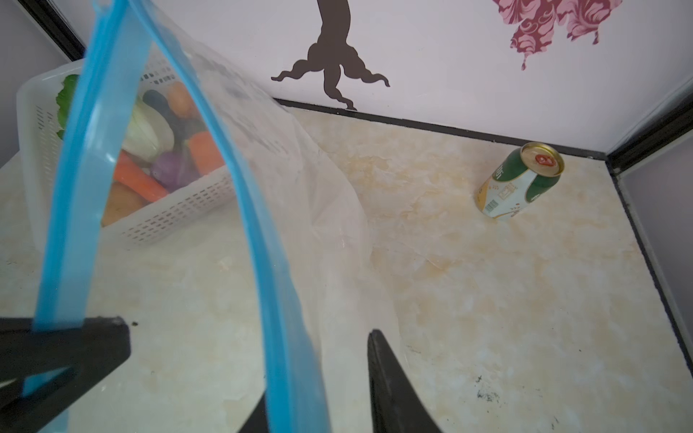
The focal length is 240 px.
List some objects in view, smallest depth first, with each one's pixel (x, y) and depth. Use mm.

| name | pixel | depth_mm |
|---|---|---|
| green beverage can | [531, 169] | 316 |
| purple onion | [174, 171] | 361 |
| green bok choy | [148, 135] | 380 |

